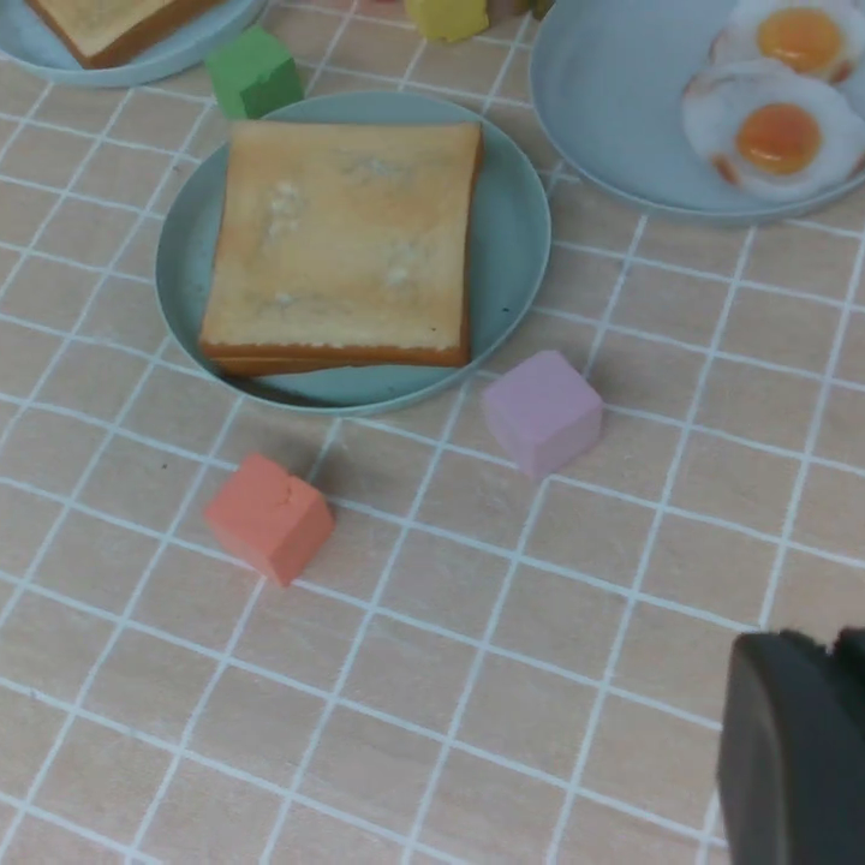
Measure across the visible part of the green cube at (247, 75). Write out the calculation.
True size: about 4.4 cm
Endpoints: (213, 91), (291, 56)
Size in the image = sqrt((291 - 213)^2 + (91 - 56)^2) = 85 px
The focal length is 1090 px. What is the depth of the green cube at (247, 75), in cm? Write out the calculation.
Depth = focal length * true size / size in the image = 1090 * 4.4 / 85 = 56.4 cm
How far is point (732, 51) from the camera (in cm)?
54.6
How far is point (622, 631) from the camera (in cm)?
42.7
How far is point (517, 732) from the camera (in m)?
0.414
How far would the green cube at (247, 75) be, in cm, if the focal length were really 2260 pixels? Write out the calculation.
Depth = focal length * true size / size in the image = 2260 * 4.4 / 85 = 117.0 cm
